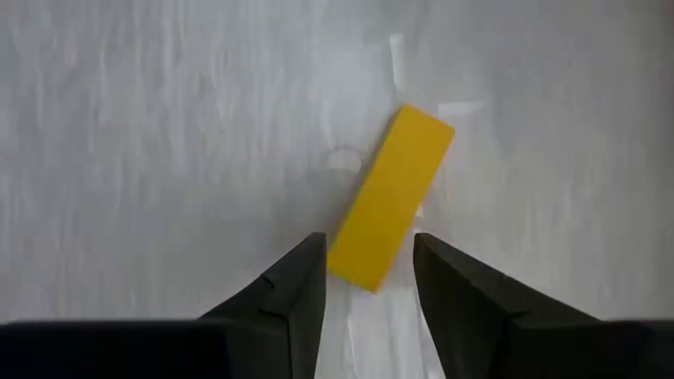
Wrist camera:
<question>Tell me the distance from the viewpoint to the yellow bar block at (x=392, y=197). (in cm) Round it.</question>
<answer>I'd estimate 14 centimeters.</answer>
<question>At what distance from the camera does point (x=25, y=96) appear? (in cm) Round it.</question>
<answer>Estimated at 15 centimeters.</answer>
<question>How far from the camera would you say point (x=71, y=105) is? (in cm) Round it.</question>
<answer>That's 15 centimeters.</answer>
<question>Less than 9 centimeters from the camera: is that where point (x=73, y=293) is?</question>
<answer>No.</answer>
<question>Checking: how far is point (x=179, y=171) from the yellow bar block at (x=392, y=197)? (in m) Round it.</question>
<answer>0.09 meters</answer>
